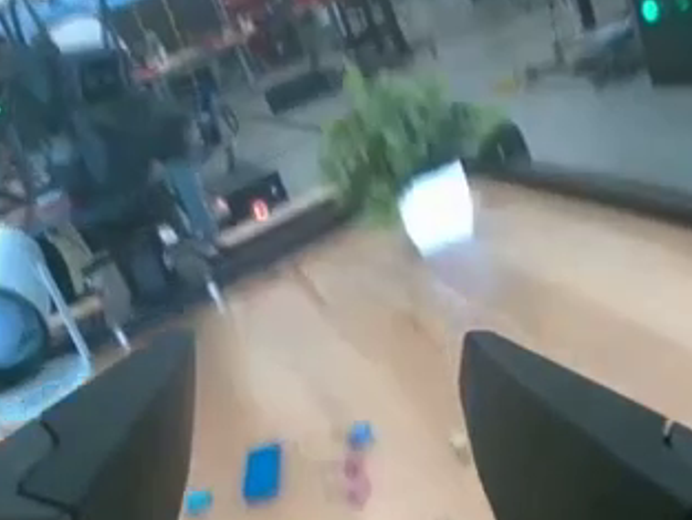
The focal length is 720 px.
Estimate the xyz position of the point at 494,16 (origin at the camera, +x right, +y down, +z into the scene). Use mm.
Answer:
(982, -1634, 4889)

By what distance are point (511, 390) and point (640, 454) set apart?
22mm

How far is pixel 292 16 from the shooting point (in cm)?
461.9

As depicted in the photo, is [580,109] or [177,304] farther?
[580,109]

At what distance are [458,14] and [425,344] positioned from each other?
15.308 feet

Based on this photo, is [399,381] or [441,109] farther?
[441,109]

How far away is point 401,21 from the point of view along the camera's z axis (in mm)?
4742

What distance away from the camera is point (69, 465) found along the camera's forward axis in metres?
0.062

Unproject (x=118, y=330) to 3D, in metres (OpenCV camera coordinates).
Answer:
(-0.235, 0.073, 0.718)

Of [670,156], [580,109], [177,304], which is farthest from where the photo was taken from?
[580,109]

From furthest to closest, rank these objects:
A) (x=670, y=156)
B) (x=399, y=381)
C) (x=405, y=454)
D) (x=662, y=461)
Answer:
1. (x=670, y=156)
2. (x=399, y=381)
3. (x=405, y=454)
4. (x=662, y=461)

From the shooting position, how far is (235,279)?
769 mm

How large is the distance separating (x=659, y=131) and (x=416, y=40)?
2.159 m

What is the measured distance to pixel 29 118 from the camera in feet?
2.004

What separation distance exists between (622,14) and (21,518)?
4657 mm

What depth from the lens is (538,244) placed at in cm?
58.7

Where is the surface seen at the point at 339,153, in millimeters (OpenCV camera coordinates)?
(-7, -92, 624)

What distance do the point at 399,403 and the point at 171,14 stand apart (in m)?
4.411

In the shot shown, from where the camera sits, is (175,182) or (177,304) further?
(177,304)

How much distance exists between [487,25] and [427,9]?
0.442m

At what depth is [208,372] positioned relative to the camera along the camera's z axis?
59.3cm

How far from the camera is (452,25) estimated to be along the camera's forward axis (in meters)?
4.848

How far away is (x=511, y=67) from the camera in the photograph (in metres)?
4.606
